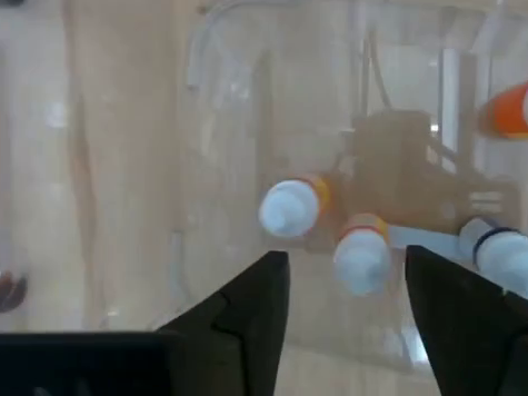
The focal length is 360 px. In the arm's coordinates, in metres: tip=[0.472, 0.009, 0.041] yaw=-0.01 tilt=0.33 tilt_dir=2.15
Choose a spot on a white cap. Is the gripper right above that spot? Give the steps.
White cap: pixel (288, 211)
Going straight down, the gripper lands at: (357, 231)
Offset right in the image ≈ -0.021 m
Offset up in the image ≈ 0.013 m
Image right, in the arm's axes = (cos(yaw), sin(yaw)) = (cos(-0.01), sin(-0.01)) = (1.000, -0.010)
Image up, in the arm's axes = (-sin(yaw), cos(yaw)) = (0.010, 1.000)
Move = offset right * image right + offset up * image up = -0.021 * (1.000, -0.010) + 0.013 * (0.010, 1.000) = (-0.021, 0.013) m
New position = tip + move = (0.472, 0.009) + (-0.021, 0.013) = (0.451, 0.022) m
Distance to move = sqrt((-0.021)^2 + 0.013^2) = 0.025 m
Lined up (within 0.02 m)? 0.025 >= 0.02, so no
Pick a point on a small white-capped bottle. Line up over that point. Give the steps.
Small white-capped bottle: pixel (510, 260)
Going straight down, the gripper lands at: (357, 231)
Offset right in the image ≈ 0.047 m
Offset up in the image ≈ 0.000 m
Image right, in the arm's axes = (cos(yaw), sin(yaw)) = (cos(-0.01), sin(-0.01)) = (1.000, -0.010)
Image up, in the arm's axes = (-sin(yaw), cos(yaw)) = (0.010, 1.000)
Move = offset right * image right + offset up * image up = 0.047 * (1.000, -0.010) + 0.000 * (0.010, 1.000) = (0.047, 0.000) m
New position = tip + move = (0.472, 0.009) + (0.047, 0.000) = (0.519, 0.009) m
Distance to move = sqrt(0.047^2 + 0.000^2) = 0.047 m
Already lined up (within 0.02 m)? 0.047 >= 0.02, so no
